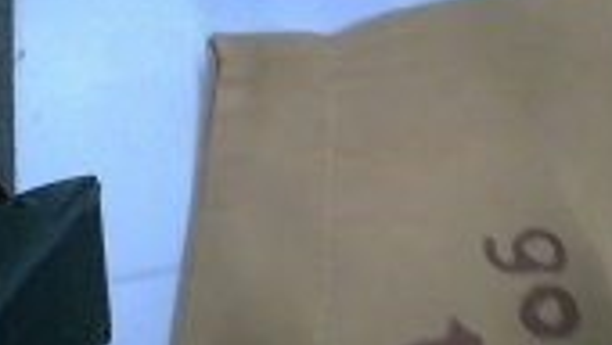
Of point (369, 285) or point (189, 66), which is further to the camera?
point (189, 66)

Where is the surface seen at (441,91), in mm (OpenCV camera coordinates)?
(25, -15, 142)

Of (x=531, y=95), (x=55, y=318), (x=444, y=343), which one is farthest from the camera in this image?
(x=531, y=95)

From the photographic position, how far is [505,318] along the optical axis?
12.1cm

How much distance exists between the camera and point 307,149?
0.14 m

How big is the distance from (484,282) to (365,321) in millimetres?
20

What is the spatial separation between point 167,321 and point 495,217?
0.184 ft

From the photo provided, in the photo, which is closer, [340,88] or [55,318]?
[55,318]

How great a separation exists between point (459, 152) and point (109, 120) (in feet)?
0.21

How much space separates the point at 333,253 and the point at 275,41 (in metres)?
0.04

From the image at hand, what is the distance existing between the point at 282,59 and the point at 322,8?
0.046 feet

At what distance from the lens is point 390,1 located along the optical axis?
152 millimetres

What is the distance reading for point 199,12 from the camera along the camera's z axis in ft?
0.50

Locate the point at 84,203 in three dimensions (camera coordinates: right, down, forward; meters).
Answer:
(-0.026, 0.004, 0.091)

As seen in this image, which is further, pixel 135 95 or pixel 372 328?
pixel 135 95

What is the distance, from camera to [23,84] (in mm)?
148

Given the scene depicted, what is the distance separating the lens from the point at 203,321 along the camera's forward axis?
0.408 ft

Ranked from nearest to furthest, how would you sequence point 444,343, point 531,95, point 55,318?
point 55,318
point 444,343
point 531,95

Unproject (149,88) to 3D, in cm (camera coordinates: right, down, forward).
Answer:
(-2.9, -1.6, 14.6)

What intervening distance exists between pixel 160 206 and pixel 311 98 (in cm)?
3.3

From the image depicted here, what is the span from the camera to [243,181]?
13.5 centimetres

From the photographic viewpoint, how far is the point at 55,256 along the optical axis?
0.08 metres

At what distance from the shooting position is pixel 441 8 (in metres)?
0.15
